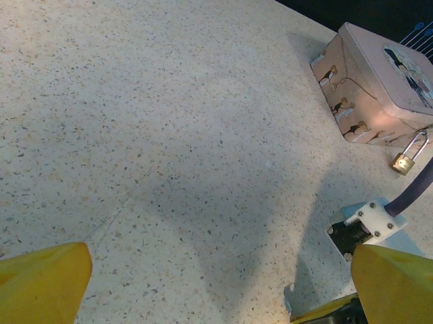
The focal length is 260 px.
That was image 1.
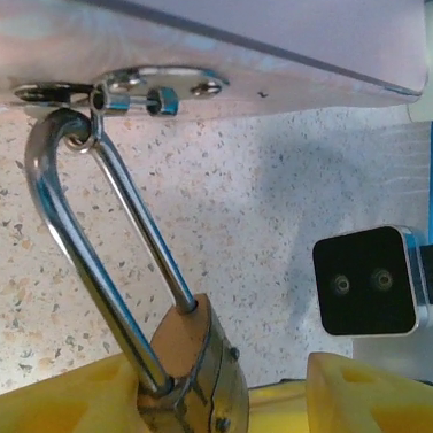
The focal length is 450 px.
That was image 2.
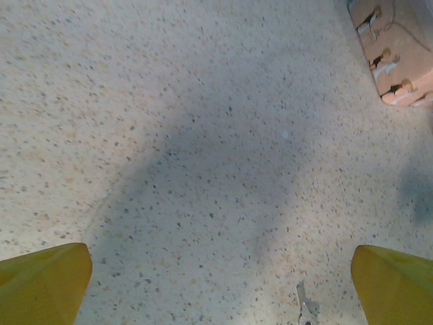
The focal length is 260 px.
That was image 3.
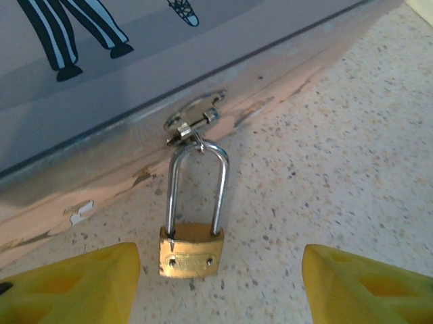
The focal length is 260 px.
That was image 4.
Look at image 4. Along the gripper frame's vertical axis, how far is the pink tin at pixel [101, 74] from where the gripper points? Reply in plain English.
Should be 62 mm up.
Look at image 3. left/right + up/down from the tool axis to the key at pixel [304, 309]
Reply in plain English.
Correction is 71 mm right and 136 mm down.
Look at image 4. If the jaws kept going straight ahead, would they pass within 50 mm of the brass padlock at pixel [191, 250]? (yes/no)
yes
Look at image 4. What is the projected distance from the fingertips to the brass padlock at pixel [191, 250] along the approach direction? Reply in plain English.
21 mm in the pointing direction.
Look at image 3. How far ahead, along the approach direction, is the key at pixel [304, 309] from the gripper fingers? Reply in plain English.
The key at pixel [304, 309]: 72 mm.
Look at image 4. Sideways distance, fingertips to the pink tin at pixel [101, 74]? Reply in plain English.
It's 32 mm left.
